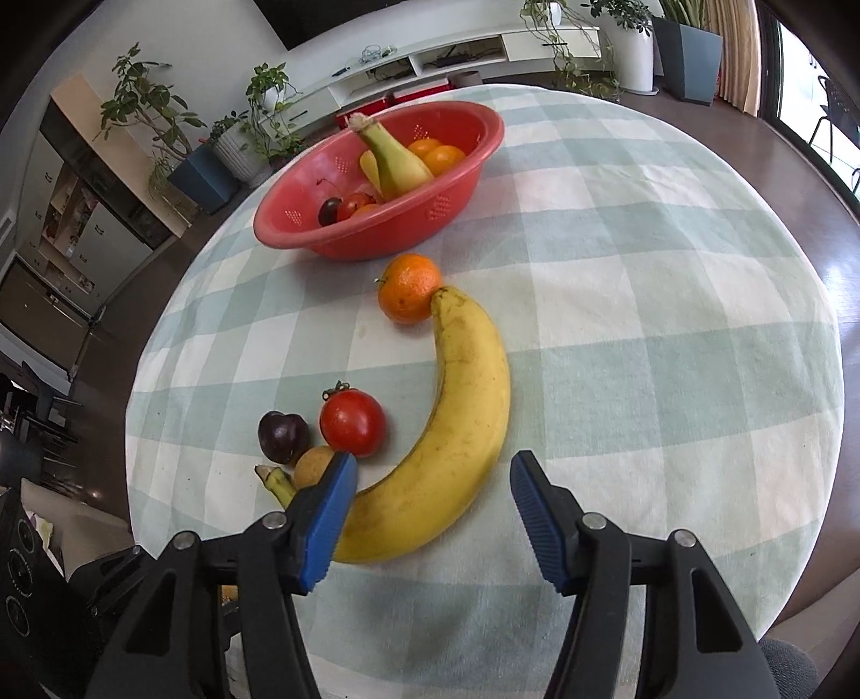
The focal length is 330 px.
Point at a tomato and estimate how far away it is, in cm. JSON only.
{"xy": [350, 416], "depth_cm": 13.9}
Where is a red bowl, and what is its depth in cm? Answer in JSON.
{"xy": [327, 171], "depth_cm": 25.4}
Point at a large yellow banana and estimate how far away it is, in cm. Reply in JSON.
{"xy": [401, 513], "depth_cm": 11.2}
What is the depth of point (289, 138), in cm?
150.3
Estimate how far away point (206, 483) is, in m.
0.18
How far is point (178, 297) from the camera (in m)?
0.33
